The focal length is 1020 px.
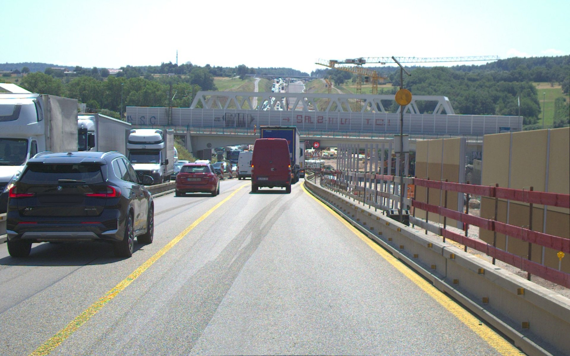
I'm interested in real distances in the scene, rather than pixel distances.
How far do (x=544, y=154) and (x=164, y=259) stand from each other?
20689 millimetres

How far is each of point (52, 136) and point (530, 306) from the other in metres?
21.0

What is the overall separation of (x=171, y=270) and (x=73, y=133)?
1612 centimetres

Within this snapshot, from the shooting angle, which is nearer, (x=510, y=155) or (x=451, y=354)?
(x=451, y=354)

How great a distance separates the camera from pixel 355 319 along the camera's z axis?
9714mm

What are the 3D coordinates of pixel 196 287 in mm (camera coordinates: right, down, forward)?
(-1011, 1324, 11928)

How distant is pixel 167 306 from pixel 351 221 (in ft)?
50.4

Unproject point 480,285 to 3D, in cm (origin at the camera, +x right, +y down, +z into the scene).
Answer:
(202, 113, 1040)

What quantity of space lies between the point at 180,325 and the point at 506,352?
2968 mm

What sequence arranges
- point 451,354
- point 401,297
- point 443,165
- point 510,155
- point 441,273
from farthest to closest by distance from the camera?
point 443,165, point 510,155, point 441,273, point 401,297, point 451,354

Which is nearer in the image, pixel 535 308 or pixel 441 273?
pixel 535 308

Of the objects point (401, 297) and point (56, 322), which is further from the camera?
point (401, 297)

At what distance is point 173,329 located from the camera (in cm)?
908

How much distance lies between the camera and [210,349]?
8156 millimetres

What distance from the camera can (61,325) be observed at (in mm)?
9164

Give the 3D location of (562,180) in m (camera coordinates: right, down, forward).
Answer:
(8.46, 0.20, 30.79)

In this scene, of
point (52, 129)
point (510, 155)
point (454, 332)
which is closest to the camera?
point (454, 332)

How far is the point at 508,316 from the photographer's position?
908 centimetres

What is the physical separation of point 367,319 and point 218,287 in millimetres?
2806

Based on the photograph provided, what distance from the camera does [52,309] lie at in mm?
10191

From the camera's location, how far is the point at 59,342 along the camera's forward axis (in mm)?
8330

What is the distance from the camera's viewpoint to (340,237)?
20.2 metres

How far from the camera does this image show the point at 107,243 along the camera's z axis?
46.5 feet
